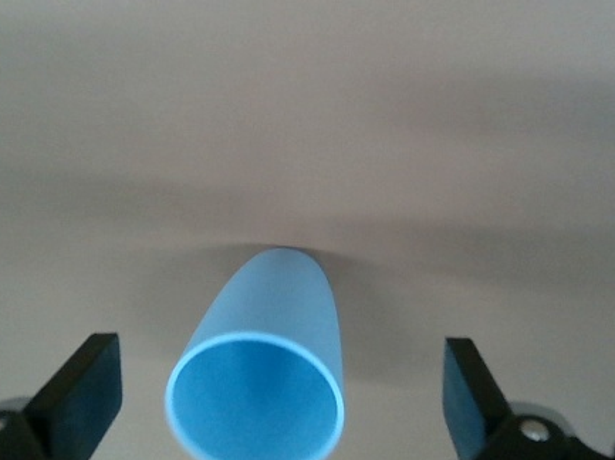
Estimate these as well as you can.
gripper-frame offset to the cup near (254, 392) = 0.9 inches to the left, 3.2 inches down, 4.5 inches forward
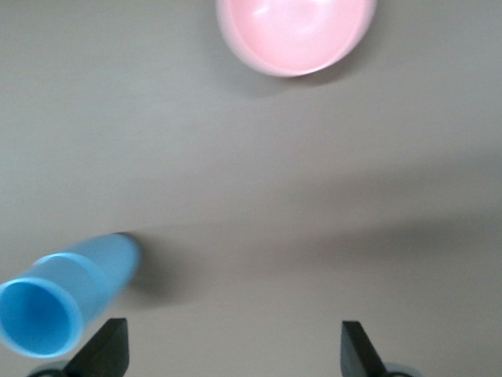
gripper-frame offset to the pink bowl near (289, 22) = 1.7 inches to the right, 8.4 inches up, 9.3 inches forward
